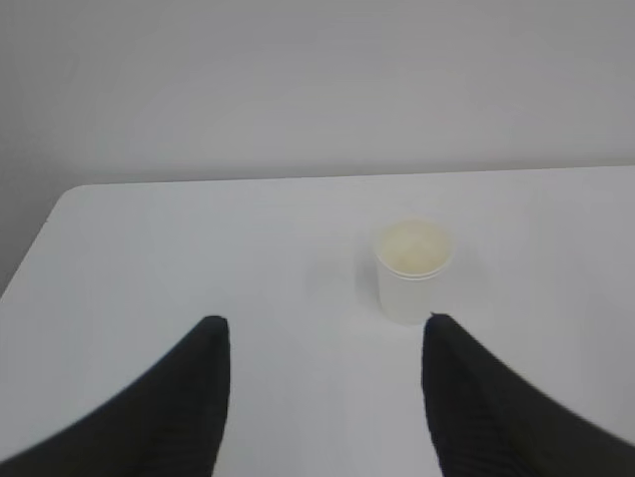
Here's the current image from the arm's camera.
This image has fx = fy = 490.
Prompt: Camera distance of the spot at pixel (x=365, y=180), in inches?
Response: approx. 24.9 in

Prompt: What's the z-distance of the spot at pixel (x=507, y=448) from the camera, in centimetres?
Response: approx. 7.7 cm

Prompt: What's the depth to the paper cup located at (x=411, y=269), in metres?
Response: approx. 0.445 m

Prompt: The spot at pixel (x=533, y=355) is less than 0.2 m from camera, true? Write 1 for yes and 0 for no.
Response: 0

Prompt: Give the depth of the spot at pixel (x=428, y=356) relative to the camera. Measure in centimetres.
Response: approx. 11.2 cm

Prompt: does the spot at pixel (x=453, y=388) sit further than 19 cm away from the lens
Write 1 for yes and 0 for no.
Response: 0

